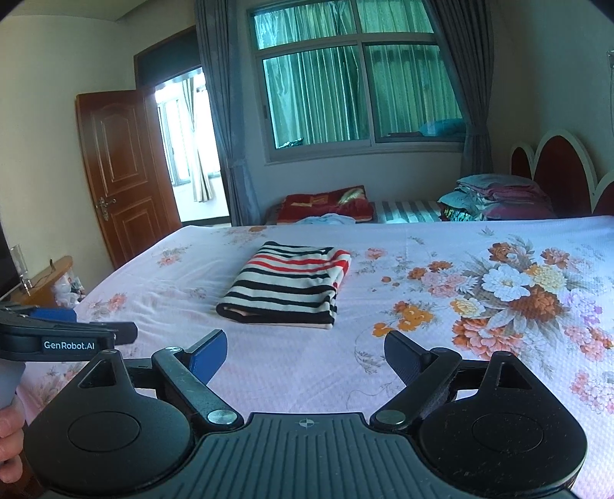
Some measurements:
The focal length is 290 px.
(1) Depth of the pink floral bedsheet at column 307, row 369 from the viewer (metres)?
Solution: around 0.40 m
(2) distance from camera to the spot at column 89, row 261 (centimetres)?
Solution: around 188 cm
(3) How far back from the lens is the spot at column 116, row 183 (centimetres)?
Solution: around 201 cm
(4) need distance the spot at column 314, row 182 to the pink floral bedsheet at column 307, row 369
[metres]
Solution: around 1.98 m
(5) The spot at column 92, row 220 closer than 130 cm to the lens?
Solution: no
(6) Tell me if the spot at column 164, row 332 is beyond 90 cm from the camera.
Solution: no
